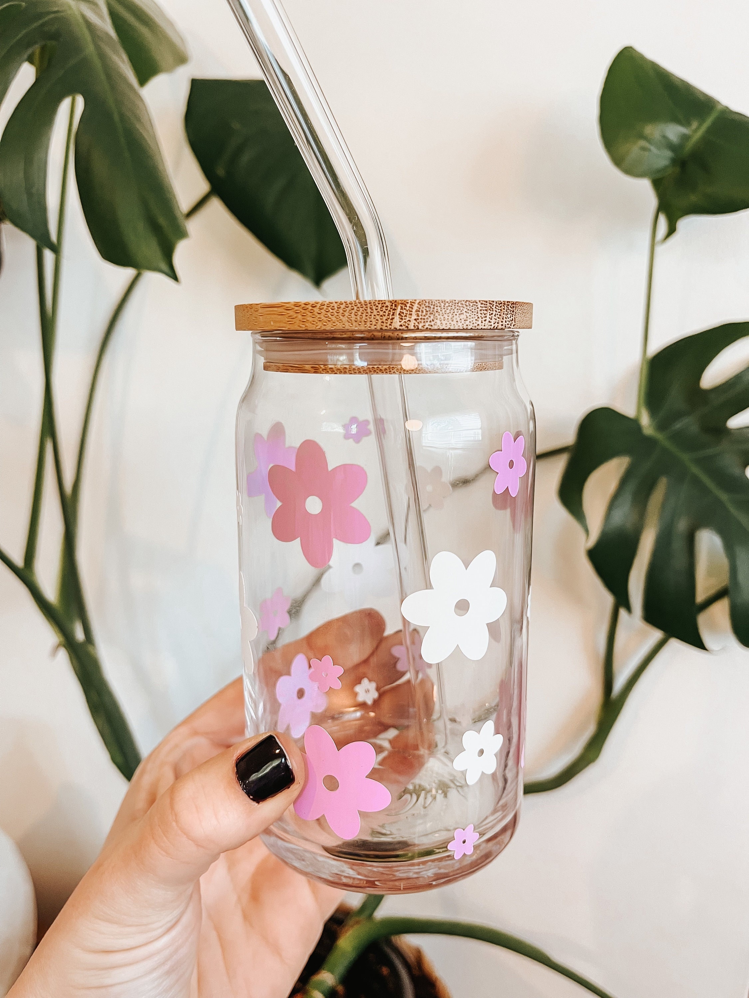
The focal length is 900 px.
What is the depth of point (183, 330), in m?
0.355
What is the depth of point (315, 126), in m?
0.229
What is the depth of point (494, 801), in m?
0.254
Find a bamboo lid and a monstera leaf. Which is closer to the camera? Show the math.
Bamboo lid: at (384, 316), depth ≈ 20.2 cm
Monstera leaf: at (263, 174), depth ≈ 30.8 cm
Compare the depths: 20.2 < 30.8
Closer: bamboo lid
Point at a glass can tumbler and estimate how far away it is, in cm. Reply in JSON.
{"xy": [387, 579], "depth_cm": 25.1}
